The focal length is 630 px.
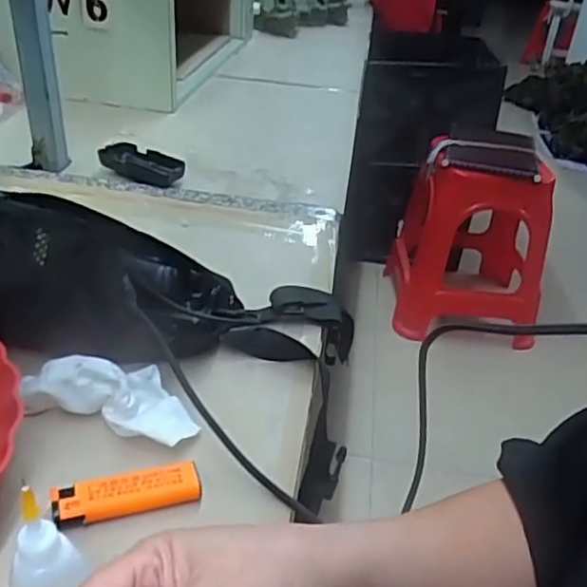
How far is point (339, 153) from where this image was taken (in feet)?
4.001

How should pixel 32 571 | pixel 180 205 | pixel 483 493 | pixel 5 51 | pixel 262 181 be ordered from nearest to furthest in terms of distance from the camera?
pixel 32 571 < pixel 483 493 < pixel 180 205 < pixel 262 181 < pixel 5 51

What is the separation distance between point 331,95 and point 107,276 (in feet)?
3.025

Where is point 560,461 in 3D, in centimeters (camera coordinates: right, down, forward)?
(15.0, 9.4, 35.3)

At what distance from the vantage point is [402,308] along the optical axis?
1754mm

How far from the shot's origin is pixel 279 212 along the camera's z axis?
28.52 inches

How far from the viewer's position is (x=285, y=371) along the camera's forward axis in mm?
480

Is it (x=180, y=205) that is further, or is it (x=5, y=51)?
(x=5, y=51)

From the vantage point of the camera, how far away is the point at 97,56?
3.378ft

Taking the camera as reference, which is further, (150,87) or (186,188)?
(150,87)

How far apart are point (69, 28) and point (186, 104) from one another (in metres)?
0.216

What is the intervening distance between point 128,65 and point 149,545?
966 millimetres

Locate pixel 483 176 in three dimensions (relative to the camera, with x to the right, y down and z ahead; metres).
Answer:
(0.476, -0.293, 1.571)

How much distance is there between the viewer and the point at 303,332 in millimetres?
519

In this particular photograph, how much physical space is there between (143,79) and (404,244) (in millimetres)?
1136

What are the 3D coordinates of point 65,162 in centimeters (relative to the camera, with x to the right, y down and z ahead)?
(-28.9, -16.5, 79.5)

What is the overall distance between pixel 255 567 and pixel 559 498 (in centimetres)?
17.7

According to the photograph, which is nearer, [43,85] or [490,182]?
[43,85]

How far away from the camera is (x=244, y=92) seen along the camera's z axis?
3.914ft

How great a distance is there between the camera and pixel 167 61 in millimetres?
1117

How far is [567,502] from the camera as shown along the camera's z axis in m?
0.318

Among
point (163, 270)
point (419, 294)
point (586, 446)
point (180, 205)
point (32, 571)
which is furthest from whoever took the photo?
point (419, 294)

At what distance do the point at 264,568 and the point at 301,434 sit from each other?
18.1 cm
